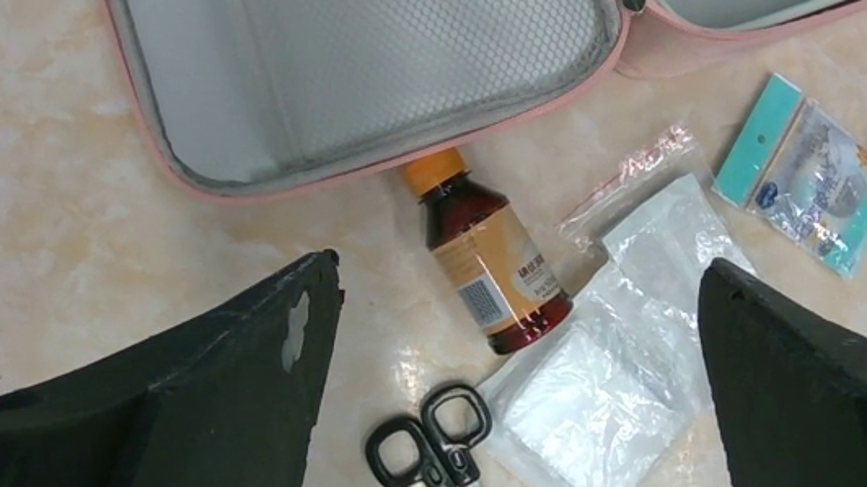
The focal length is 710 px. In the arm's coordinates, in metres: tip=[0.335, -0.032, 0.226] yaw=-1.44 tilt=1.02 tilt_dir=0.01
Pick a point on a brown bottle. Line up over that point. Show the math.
Brown bottle: at (491, 254)
Going straight down, the gripper lands at: (432, 280)
Error right in the image ≈ 0.023 m
Error up in the image ≈ 0.011 m
Image right, in the arm's axes = (cos(yaw), sin(yaw)) = (cos(-1.44), sin(-1.44)) = (0.130, -0.991)
Image up, in the arm's axes = (-sin(yaw), cos(yaw)) = (0.991, 0.130)
Move = error right * image right + error up * image up = 0.023 * (0.130, -0.991) + 0.011 * (0.991, 0.130) = (0.014, -0.021) m
Target = tip + move = (0.335, -0.032) + (0.014, -0.021) = (0.349, -0.053) m
Length of the move = sqrt(0.014^2 + (-0.021)^2) = 0.025 m
Already lined up (within 0.02 m)? 0.025 >= 0.02, so no
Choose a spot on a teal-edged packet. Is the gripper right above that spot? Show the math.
Teal-edged packet: at (809, 176)
Going straight down, the gripper lands at: (432, 280)
Error right in the image ≈ 0.208 m
Error up in the image ≈ 0.057 m
Image right, in the arm's axes = (cos(yaw), sin(yaw)) = (cos(-1.44), sin(-1.44)) = (0.130, -0.991)
Image up, in the arm's axes = (-sin(yaw), cos(yaw)) = (0.991, 0.130)
Move = error right * image right + error up * image up = 0.208 * (0.130, -0.991) + 0.057 * (0.991, 0.130) = (0.084, -0.199) m
Target = tip + move = (0.335, -0.032) + (0.084, -0.199) = (0.419, -0.231) m
Length of the move = sqrt(0.084^2 + (-0.199)^2) = 0.216 m
Lined up (within 0.02 m)? 0.216 >= 0.02, so no
